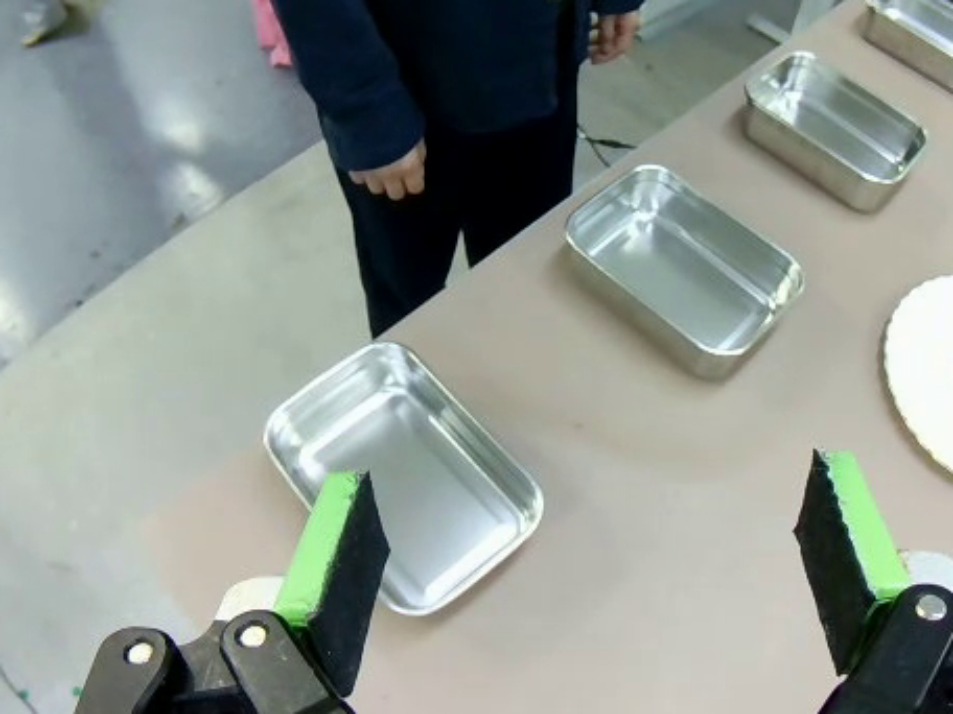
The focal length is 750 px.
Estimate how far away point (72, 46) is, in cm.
237.0
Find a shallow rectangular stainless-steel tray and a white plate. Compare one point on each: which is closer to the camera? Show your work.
Shallow rectangular stainless-steel tray: pixel (456, 502), depth ~ 55.3 cm
White plate: pixel (922, 355), depth ~ 62.8 cm
Comparison: 55.3 < 62.8
Closer to the camera: shallow rectangular stainless-steel tray
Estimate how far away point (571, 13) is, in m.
0.742
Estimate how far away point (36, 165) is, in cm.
198.9
